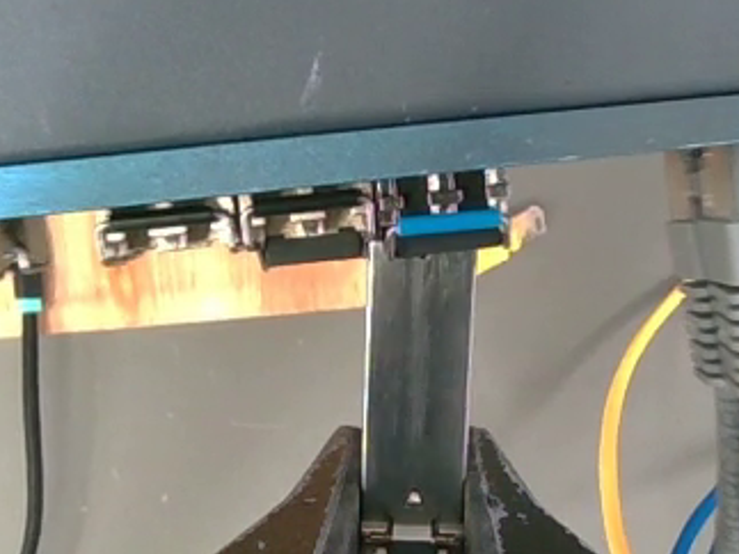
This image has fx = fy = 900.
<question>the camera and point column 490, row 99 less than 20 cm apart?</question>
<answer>yes</answer>
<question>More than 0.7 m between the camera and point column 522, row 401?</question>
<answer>no</answer>
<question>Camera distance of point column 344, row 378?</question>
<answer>38.1 cm from the camera.</answer>
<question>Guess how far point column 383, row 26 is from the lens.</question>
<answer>Looks like 8.5 cm.</answer>
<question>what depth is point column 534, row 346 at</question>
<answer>Roughly 38.0 cm.</answer>
